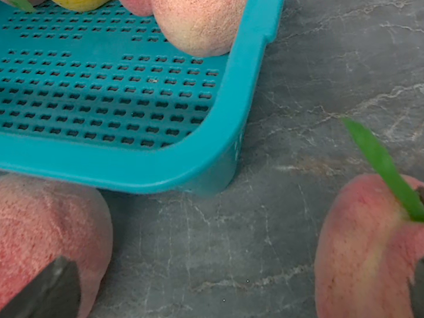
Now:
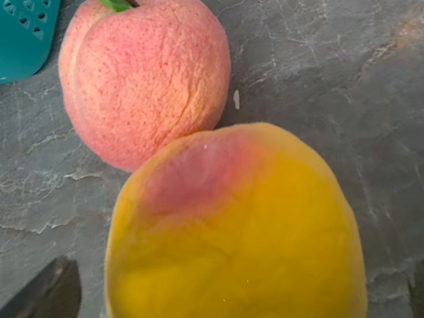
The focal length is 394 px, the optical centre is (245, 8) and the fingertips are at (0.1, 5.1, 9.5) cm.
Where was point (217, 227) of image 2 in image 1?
out of view
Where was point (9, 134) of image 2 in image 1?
[175, 255]
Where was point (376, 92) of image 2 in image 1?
out of view
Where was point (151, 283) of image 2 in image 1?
out of view
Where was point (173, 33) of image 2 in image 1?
out of view
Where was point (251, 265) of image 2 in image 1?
out of view
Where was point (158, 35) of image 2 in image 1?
out of view
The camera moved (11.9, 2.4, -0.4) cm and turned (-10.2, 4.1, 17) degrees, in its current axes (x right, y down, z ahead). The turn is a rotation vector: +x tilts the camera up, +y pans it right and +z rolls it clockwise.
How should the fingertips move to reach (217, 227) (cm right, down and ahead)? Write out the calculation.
Match in image 1: out of view, so can't triangulate
Depth ≈ 9.4 cm
Right of the camera ≈ -0.7 cm
Down from the camera ≈ 4.9 cm
Offset = (right, down, depth) - fingertips = (-0.7, 4.9, 9.4) - (0.1, 5.1, 9.5) = (-0.8, -0.2, -0.1) cm
Between the fingers? yes
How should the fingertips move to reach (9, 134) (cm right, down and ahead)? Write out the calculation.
Match in image 1: (175, 255)
Lens distortion: small
Without the rotation = (175, 255) rotated by (10.2, -4.1, -17) degrees = (213, 181)
Shift in x = 213 - 9 = 204 px
Pixels from centre = 213 - 245 = -32 px
Depth = (focal length · move right - pixels from centre · move ahead) / shift = (394 · 11.9 - (-32) · (-0.4)) / 204 = (4688.6 - 12.8) / 204 = 4675.8 / 204 = 22.9 cm
Right of the camera ≈ -13.8 cm
Down from the camera ≈ 6.8 cm
Offset = (right, down, depth) - fingertips = (-13.8, 6.8, 22.9) - (0.1, 5.1, 9.5) = (-13.9, 1.7, 13.4) cm
Between the fingers? no
